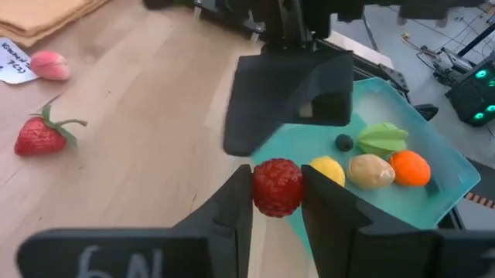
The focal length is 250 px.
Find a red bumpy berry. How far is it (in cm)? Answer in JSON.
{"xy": [276, 186], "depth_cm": 9.4}
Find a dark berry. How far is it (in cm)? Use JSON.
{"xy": [343, 142], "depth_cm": 33.7}
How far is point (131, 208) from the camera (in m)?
0.215
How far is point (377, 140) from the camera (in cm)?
34.7
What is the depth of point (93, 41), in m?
0.311
